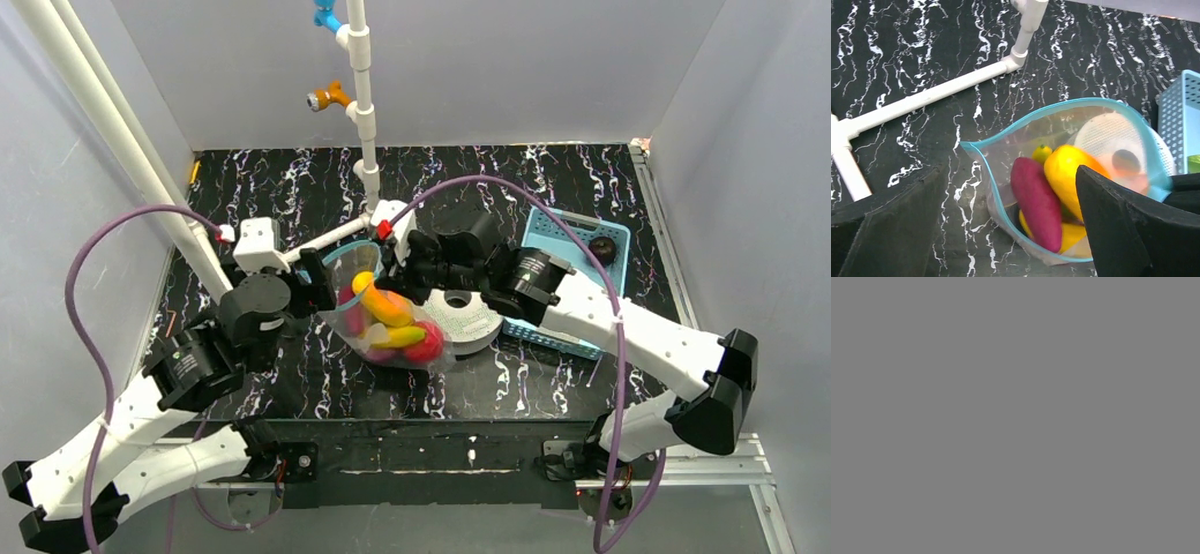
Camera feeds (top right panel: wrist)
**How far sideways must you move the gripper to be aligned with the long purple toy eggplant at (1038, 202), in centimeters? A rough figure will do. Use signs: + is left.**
-3

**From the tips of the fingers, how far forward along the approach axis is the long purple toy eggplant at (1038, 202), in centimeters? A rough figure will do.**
4

